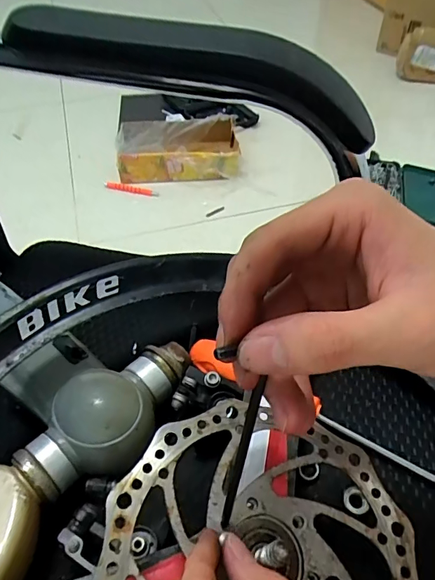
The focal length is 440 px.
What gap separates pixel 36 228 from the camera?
4.190 feet

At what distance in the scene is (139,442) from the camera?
28.5 centimetres

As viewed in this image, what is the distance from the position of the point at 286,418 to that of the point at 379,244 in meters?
0.073

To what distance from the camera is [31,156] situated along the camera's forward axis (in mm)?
1376

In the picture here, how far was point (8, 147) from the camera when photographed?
4.556 feet

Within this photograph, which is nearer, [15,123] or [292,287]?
[292,287]

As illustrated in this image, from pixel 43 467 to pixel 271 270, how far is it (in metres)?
0.204

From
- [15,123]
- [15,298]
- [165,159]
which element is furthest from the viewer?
[15,123]

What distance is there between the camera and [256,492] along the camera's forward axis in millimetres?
225

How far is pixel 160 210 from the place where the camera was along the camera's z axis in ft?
4.136

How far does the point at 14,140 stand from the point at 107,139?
1.114ft

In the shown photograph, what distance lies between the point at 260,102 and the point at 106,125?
43.48 inches

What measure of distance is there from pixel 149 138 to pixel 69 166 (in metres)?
0.269

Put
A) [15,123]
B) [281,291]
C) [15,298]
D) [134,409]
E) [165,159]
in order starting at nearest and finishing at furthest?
1. [281,291]
2. [134,409]
3. [15,298]
4. [165,159]
5. [15,123]

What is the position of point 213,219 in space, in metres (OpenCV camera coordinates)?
(-0.010, -0.187, 1.160)

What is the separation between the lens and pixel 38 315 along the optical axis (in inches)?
11.51

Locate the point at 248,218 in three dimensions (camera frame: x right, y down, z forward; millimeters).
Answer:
(83, -193, 1189)

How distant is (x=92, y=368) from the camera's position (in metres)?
0.329

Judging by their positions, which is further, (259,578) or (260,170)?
(260,170)

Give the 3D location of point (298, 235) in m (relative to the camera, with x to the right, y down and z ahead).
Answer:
(0.030, -0.020, 0.162)

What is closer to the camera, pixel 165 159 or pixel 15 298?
pixel 15 298

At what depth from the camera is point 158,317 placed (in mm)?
397
